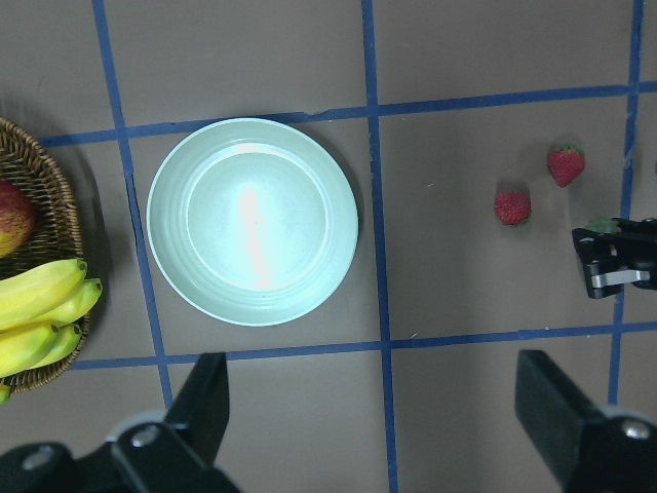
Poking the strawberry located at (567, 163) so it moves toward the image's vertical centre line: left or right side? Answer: Right
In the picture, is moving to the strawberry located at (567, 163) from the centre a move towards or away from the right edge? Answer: Towards
